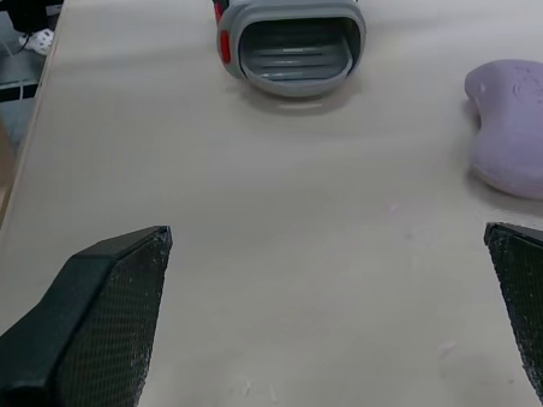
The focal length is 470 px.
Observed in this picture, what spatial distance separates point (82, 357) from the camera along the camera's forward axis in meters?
0.062

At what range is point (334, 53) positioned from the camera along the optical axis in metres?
0.240

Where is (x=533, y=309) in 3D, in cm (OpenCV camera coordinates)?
(4.8, 1.9, 8.4)

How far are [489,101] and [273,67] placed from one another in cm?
10.2

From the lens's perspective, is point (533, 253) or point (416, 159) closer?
point (533, 253)

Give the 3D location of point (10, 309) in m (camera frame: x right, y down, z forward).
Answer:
(-0.085, 0.034, 0.154)

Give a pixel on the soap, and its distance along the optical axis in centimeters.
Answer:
(535, 129), 17.8 centimeters

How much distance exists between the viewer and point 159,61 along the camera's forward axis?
0.911ft

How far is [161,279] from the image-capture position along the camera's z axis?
0.331ft

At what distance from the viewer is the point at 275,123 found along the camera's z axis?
230 mm

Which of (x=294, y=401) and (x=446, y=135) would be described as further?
(x=446, y=135)

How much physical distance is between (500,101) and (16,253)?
200 mm

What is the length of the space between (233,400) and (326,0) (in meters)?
0.182

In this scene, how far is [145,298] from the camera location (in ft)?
0.290

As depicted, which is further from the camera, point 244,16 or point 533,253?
point 244,16

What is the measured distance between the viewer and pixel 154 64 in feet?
0.907

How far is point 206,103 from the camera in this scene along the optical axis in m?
0.244

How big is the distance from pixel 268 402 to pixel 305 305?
1.29 inches

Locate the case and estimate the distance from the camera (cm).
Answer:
(291,22), 24.1 cm
